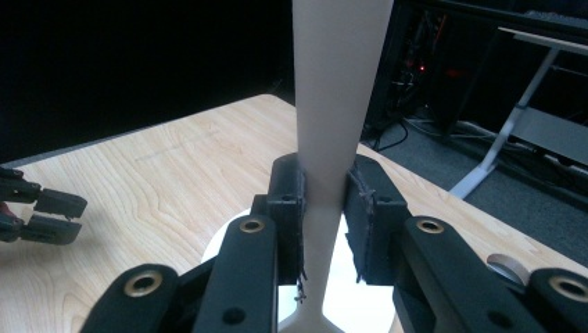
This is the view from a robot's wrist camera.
(1) What's the depth of the spot at pixel (x=117, y=120) in this frame?
Options: 4.91 m | 1.42 m | 0.76 m | 2.64 m
Solution: 1.42 m
(2) The spot at pixel (x=20, y=28) from the spot at pixel (x=394, y=149), distance?
Options: 1.69 m | 0.67 m | 1.06 m | 2.68 m
Solution: 1.69 m
(3) depth from camera for the spot at pixel (x=394, y=149)
Options: 2.65 m | 4.15 m | 1.70 m | 1.08 m
Solution: 1.70 m
